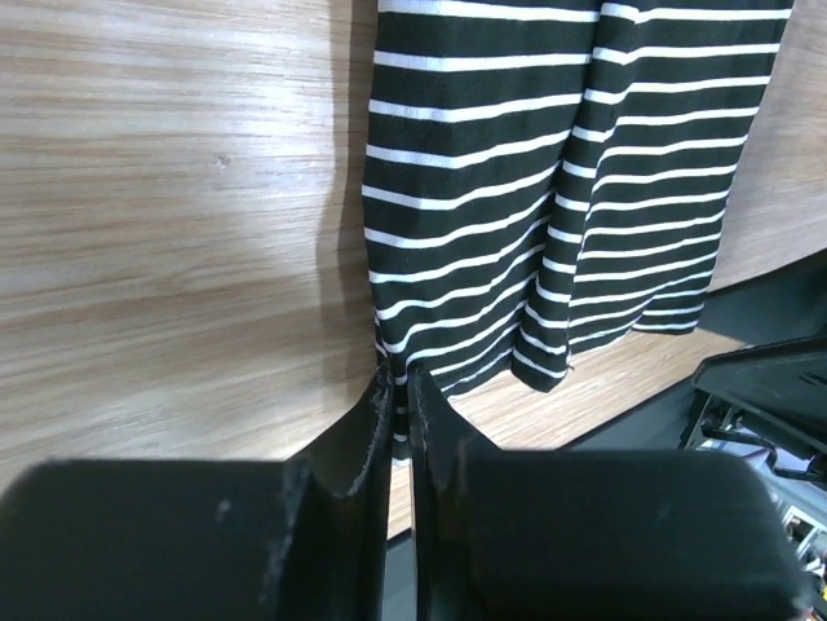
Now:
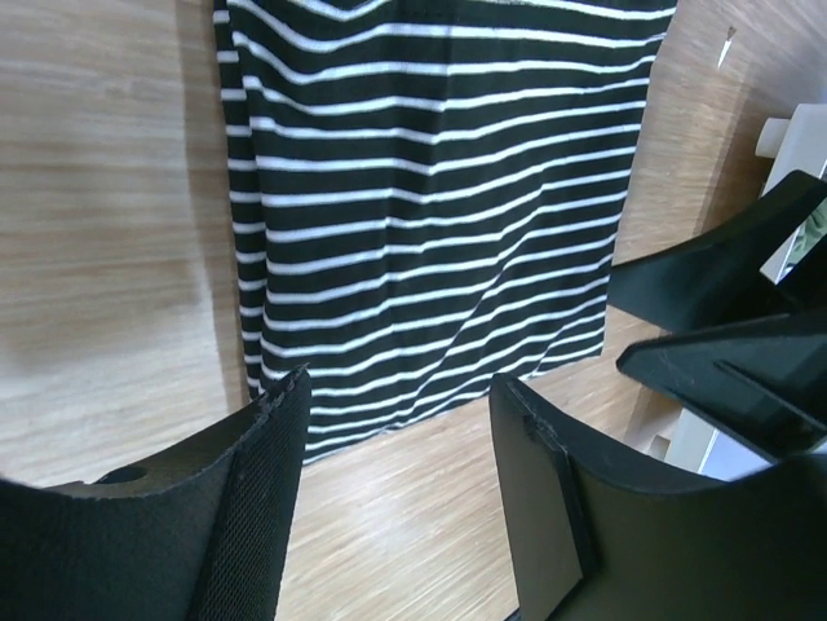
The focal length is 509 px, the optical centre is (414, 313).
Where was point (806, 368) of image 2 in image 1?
out of view
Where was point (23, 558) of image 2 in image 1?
on the gripper
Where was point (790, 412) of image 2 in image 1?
out of view
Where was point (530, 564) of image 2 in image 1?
on the gripper
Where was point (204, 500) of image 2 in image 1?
on the gripper
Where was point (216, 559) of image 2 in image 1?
on the gripper
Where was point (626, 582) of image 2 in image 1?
on the gripper
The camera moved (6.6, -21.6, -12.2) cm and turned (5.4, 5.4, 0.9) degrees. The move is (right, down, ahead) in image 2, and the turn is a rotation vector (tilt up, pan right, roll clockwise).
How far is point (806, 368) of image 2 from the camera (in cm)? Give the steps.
Match in image 1: out of view, so can't triangulate
Depth by eye ≈ 19.8 cm
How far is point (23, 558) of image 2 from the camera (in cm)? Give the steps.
Match in image 1: it moves with the camera, so can't triangulate
Depth by eye ≈ 4.0 cm
